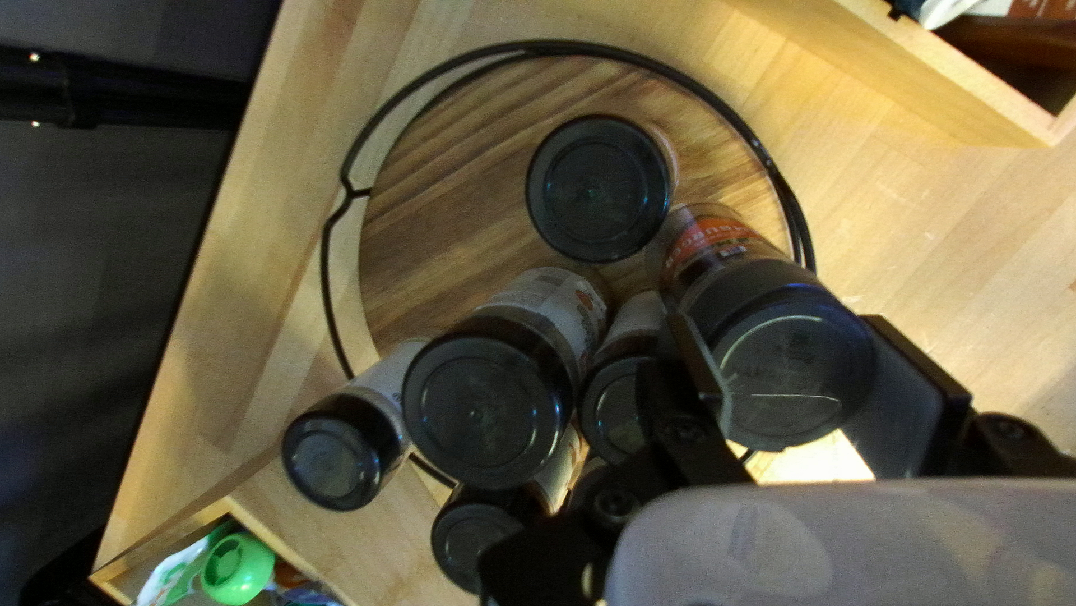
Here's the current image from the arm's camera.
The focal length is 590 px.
Depth estimate for the black-lidded spice jar at [495, 377], please. Give it in m. -> ~0.184 m.
I'd like to know the width of the black lid at [599, 173]. Give it in m. -> ~0.043 m.
What's the z-distance of the black lid at [599, 173] from the camera in m? -> ~0.175 m.
Before I pick it up, is the black-lidded spice jar at [495, 377] wider than 0.07 m? -> No.
